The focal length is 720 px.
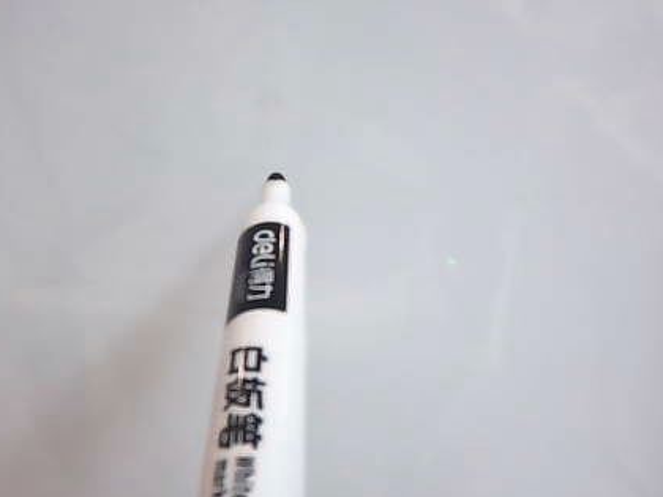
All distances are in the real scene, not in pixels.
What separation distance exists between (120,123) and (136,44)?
26mm

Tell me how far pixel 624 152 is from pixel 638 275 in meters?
0.038

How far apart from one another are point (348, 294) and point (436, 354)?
0.117 feet

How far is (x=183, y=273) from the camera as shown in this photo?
24.7cm

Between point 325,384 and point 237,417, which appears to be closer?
point 237,417

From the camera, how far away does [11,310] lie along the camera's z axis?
0.261 metres

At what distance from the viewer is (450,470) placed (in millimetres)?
249

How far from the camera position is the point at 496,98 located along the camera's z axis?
0.214 meters

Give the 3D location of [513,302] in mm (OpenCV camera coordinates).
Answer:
(58, 17, 229)

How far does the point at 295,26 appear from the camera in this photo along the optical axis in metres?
0.219

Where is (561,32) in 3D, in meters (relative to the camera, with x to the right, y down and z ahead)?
(0.065, -0.061, 0.207)

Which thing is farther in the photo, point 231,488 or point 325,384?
point 325,384

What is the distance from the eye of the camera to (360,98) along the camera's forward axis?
0.220 m

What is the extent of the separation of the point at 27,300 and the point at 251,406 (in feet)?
0.605

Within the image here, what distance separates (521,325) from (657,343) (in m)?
0.041

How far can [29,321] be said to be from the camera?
10.26 inches

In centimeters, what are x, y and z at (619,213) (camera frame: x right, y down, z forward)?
(8.6, -1.0, 21.6)

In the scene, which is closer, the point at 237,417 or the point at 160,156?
the point at 237,417

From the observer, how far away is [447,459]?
248 millimetres

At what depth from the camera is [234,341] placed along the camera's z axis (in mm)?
114

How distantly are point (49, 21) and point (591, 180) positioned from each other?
0.577ft
